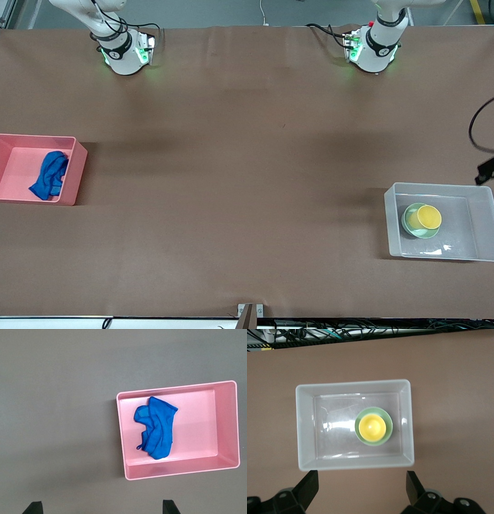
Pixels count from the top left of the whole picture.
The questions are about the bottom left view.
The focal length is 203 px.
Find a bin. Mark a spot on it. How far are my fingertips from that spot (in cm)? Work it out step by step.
Where the fingertips would meet: at (102, 504), depth ≈ 16.4 cm
Bin: at (204, 424), depth ≈ 64.2 cm
Ahead = object depth − fingertip depth = 64.2 − 16.4 = 47.8 cm
Right of the fingertips ≈ 29.0 cm
Down from the fingertips ≈ -7.8 cm
Total distance = √(ahead² + right² + down²) = √(47.8² + 29.0² + (-7.8)²) = 56.5 cm
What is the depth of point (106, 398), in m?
0.63
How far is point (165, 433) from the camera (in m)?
0.61
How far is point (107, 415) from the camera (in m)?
0.64
